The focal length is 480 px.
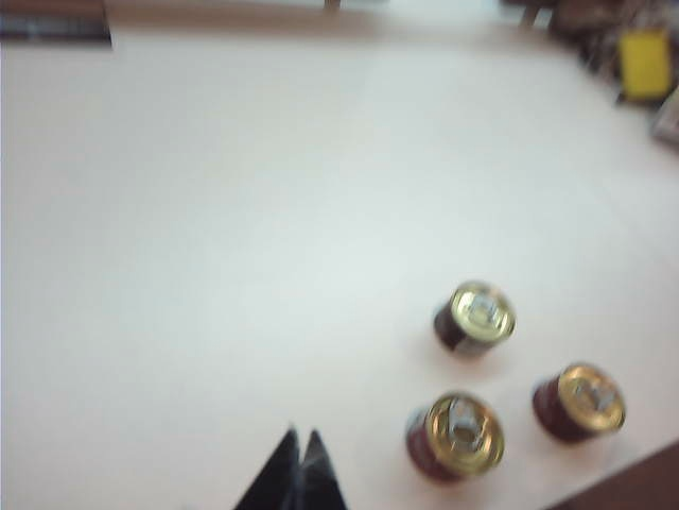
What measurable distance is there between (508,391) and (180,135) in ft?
1.22

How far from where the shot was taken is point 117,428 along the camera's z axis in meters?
0.29

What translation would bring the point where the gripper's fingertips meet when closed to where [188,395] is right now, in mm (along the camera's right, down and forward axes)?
(-94, 52, 218)

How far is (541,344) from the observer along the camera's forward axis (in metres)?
0.42

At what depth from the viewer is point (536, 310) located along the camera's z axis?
44.3 centimetres

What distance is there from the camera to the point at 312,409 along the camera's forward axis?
329 mm

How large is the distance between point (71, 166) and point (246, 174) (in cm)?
14.3

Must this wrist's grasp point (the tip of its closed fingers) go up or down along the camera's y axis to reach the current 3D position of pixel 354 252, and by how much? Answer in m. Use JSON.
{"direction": "up", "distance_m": 0.041}

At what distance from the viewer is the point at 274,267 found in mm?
394

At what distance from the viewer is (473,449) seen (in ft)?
1.00

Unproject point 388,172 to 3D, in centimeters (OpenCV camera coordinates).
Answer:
(4.3, -8.8, 50.9)

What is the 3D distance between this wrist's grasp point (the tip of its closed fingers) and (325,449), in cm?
23.8

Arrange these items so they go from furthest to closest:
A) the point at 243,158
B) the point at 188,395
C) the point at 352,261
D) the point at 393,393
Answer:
the point at 243,158
the point at 352,261
the point at 393,393
the point at 188,395

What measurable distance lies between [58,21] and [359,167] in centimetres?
36.1

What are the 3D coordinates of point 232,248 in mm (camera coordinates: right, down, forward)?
(-95, -7, 394)

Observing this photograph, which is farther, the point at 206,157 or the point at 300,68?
the point at 300,68

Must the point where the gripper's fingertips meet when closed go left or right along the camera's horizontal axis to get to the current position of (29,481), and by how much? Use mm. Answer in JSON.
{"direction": "left", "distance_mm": 165}

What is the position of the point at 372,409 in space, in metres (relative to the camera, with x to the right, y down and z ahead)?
(0.017, 0.108, 0.341)

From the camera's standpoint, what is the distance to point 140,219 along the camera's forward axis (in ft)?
1.27

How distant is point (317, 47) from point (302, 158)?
223mm

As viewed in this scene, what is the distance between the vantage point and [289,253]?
1.334 feet

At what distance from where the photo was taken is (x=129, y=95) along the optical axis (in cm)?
47.6

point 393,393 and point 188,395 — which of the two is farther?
point 393,393

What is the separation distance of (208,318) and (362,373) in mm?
120

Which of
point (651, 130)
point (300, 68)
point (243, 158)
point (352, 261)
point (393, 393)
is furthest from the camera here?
point (651, 130)

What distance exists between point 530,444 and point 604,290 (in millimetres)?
205
